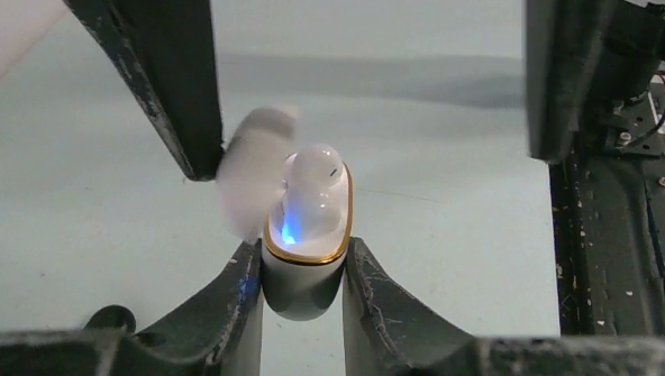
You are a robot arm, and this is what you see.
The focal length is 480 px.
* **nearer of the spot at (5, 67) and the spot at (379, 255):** the spot at (379, 255)
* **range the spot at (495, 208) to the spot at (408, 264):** 10.6 cm
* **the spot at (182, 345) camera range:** 7.1 cm
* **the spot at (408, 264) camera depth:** 42.8 cm
